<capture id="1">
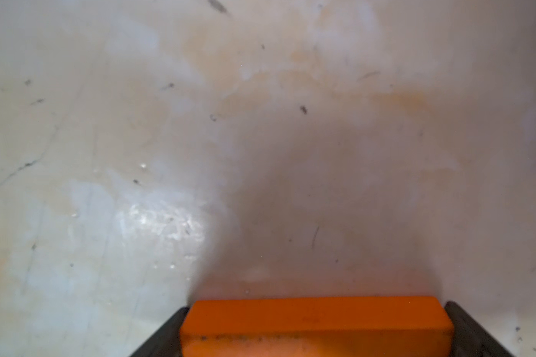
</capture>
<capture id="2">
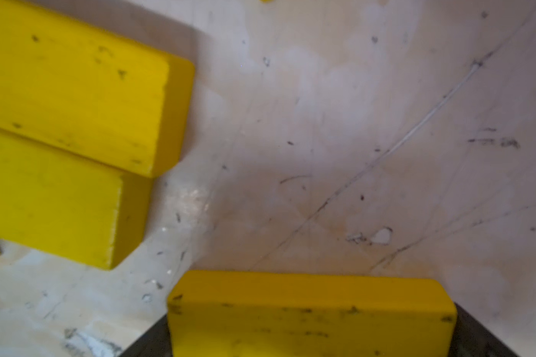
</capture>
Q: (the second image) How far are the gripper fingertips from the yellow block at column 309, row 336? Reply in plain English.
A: From the fingertips, the distance to the yellow block at column 309, row 336 comes to 1.4 centimetres.
